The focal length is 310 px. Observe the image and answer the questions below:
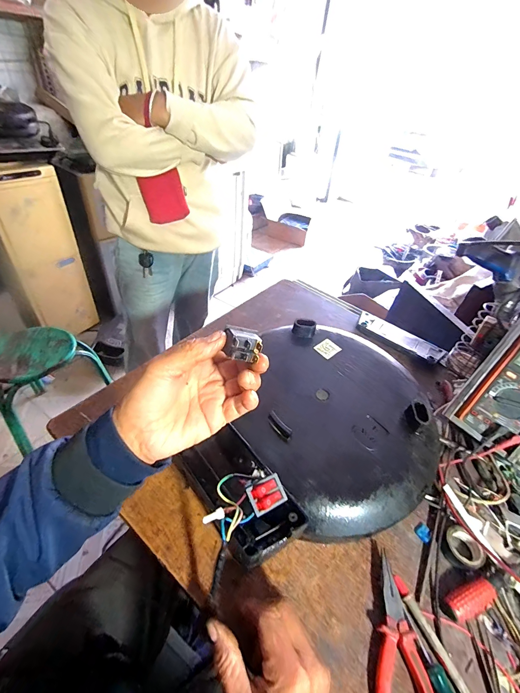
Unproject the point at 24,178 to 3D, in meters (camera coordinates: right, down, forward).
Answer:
(-0.970, -0.692, 1.273)

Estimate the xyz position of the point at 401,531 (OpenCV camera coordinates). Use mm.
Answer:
(179, 235, 392)

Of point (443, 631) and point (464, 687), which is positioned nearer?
point (464, 687)

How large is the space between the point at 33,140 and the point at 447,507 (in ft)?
5.729

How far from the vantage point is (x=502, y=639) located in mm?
327

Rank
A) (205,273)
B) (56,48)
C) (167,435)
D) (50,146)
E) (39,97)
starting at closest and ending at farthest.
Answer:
1. (167,435)
2. (56,48)
3. (205,273)
4. (50,146)
5. (39,97)

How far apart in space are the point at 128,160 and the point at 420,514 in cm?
88.3

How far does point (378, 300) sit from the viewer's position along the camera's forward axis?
2025 millimetres

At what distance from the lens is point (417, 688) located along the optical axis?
0.293 m

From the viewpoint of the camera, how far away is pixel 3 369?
103.8 centimetres

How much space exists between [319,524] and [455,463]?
0.844 feet

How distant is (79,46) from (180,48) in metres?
0.211

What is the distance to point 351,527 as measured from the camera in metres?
0.326

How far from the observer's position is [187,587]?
13.08 inches

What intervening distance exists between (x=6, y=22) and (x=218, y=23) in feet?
5.029

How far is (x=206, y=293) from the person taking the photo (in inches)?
44.18

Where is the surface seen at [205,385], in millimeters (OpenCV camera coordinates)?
(-54, 39, 306)

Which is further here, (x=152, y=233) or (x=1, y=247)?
(x=1, y=247)

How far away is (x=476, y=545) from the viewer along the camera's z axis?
0.379 meters

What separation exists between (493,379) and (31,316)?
6.193 feet

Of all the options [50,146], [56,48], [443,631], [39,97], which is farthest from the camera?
[39,97]

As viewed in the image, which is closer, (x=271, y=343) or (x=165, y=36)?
(x=271, y=343)

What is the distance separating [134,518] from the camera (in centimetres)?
37.0
